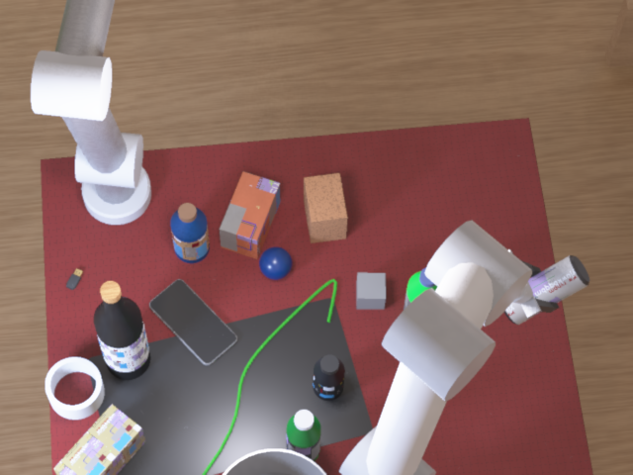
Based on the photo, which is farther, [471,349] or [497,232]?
[497,232]

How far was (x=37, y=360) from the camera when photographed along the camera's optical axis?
3.543 meters

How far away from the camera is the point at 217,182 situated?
286.9 cm

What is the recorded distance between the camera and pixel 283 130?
3.789m

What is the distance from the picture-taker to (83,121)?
2.391m

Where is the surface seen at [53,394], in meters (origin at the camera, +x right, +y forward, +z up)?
(-0.438, 2.698, -0.261)

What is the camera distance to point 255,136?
12.406 ft

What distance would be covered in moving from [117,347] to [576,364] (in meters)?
1.330

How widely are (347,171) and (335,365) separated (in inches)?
16.67

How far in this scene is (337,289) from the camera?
278.8 centimetres

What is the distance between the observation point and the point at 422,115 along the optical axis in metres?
3.811

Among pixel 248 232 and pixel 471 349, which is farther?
pixel 248 232

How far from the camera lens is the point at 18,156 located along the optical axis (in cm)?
374.9

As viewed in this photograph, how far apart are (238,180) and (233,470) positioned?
56.5 cm

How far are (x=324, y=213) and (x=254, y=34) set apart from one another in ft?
4.077

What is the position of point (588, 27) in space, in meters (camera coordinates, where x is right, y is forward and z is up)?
(0.660, 3.919, 0.509)

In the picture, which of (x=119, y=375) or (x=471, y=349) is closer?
(x=471, y=349)
